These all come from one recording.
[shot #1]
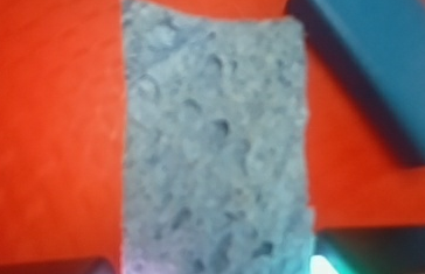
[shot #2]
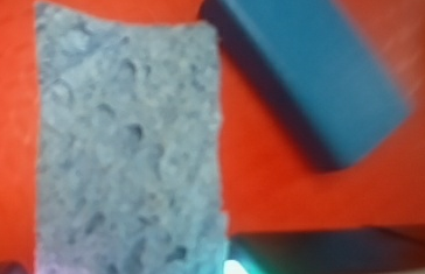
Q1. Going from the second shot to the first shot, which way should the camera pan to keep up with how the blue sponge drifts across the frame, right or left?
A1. right

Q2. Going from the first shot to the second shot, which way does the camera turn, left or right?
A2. right

